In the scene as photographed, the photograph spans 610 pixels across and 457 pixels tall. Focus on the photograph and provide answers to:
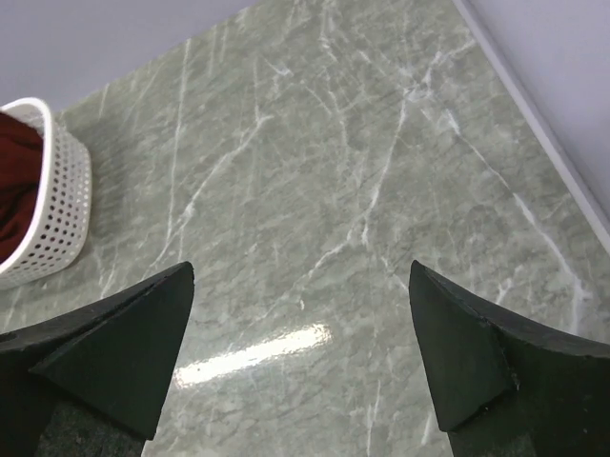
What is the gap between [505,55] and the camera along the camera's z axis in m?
0.380

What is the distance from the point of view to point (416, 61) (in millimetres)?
410

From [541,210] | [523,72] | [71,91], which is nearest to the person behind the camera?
[541,210]

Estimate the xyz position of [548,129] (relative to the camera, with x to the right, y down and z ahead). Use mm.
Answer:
(220, -90, 346)

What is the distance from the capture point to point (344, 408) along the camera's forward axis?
1.079 ft

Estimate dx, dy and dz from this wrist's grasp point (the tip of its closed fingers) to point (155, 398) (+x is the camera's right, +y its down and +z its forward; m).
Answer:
(-0.043, 0.035, -0.034)

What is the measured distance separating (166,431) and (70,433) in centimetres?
35.6

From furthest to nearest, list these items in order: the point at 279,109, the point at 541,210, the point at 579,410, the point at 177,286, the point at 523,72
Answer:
the point at 279,109 → the point at 523,72 → the point at 541,210 → the point at 177,286 → the point at 579,410

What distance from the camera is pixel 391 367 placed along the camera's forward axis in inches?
12.87

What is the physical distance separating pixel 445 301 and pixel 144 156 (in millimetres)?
488

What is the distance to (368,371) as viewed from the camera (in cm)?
33.2

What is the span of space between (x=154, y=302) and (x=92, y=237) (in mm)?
445

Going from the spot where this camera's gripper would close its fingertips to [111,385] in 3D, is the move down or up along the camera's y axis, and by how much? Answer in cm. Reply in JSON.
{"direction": "down", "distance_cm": 2.0}

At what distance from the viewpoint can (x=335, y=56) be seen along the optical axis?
44.8 cm

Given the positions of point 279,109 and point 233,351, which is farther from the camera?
point 279,109

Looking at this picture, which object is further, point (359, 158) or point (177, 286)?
point (359, 158)

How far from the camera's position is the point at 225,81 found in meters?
0.494

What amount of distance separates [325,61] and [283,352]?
13.24 inches

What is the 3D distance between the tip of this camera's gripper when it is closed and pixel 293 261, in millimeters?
238

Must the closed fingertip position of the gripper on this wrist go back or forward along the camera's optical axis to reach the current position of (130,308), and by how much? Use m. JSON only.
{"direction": "back", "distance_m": 0.050}

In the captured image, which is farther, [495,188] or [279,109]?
[279,109]

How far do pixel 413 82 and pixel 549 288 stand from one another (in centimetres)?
24.5

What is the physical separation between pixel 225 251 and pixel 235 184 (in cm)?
8.1

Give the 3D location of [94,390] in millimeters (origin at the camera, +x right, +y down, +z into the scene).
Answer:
(-49, 37, 84)

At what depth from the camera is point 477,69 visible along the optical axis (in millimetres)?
384

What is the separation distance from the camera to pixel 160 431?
0.378m

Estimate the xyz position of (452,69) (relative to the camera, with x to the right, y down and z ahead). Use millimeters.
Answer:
(147, -166, 393)
